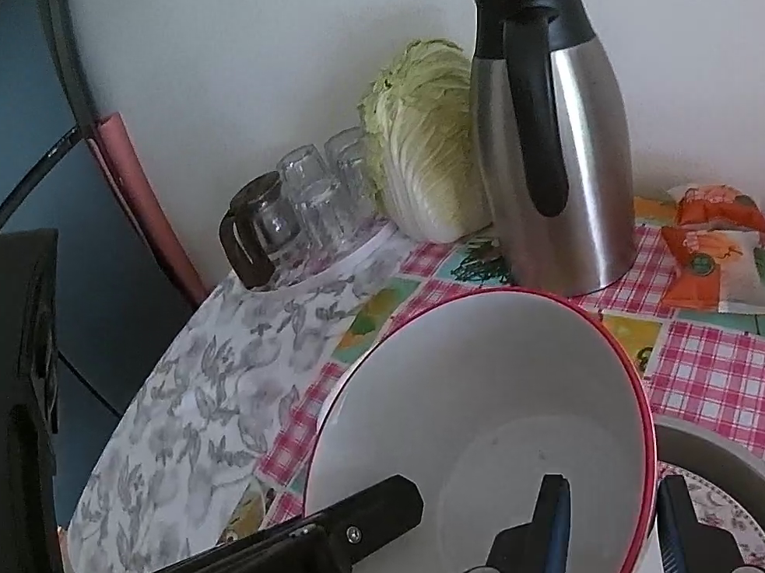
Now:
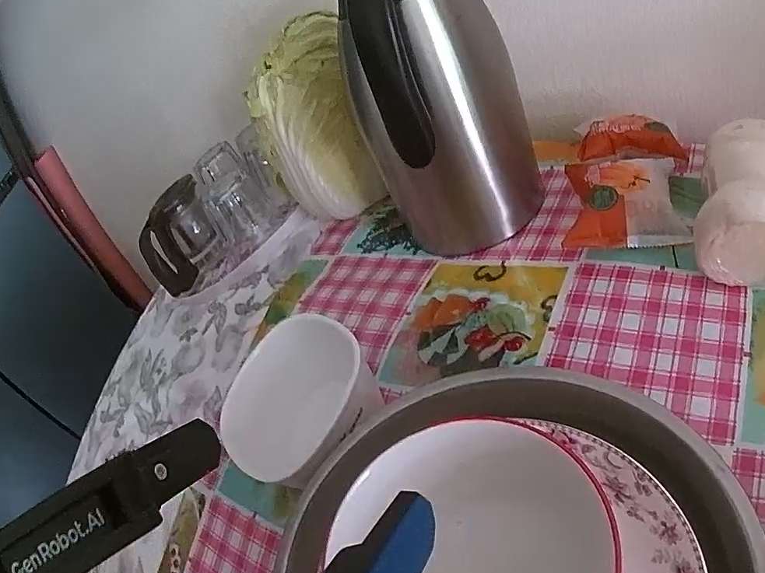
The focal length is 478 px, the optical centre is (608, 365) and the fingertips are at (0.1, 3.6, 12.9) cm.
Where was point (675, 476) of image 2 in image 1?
[763, 514]
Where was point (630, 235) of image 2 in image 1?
[721, 302]
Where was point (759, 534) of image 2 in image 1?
out of view
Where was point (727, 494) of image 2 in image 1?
out of view
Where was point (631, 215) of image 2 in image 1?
[724, 284]
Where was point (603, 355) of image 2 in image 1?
[693, 407]
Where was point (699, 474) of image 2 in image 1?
out of view
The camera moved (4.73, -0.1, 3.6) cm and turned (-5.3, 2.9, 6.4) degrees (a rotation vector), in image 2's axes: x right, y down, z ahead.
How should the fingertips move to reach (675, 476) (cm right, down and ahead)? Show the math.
Match in image 1: (763, 514)
Lens distortion: too large to triangulate
Estimated depth: about 20.2 cm
Right of the camera = (x - centre x) * depth / focal length = (675 - 608) * 20.2 / 478 = 2.8 cm
Down from the camera = (y - centre y) * depth / focal length = (476 - 365) * 20.2 / 478 = 4.7 cm
Offset = (right, down, depth) - fingertips = (2.8, 4.7, 20.2) - (0.1, 3.6, 12.9) = (2.7, 1.1, 7.3) cm
Between the fingers? no
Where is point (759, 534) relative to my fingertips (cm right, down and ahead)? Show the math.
Match in image 1: out of view, so can't triangulate
Estimated depth: about 17.9 cm
Right of the camera: about 6.1 cm
Down from the camera: about 6.9 cm
Offset = (right, down, depth) - fingertips = (6.1, 6.9, 17.9) - (0.1, 3.6, 12.9) = (6.0, 3.3, 5.0) cm
Between the fingers? no
